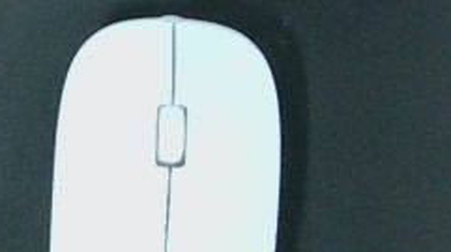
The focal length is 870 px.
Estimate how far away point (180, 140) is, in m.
0.215
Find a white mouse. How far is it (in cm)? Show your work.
Pixel: (167, 168)
Endpoints: (53, 207), (276, 219)
Size in the image = sqrt((276 - 53)^2 + (219 - 207)^2) = 223 px
Physical size ≈ 5.7 cm
Depth = focal length * physical size / size in the image = 870 * 5.7 / 223 = 22.2 cm
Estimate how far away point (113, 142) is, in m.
0.215
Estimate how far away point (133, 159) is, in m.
0.216
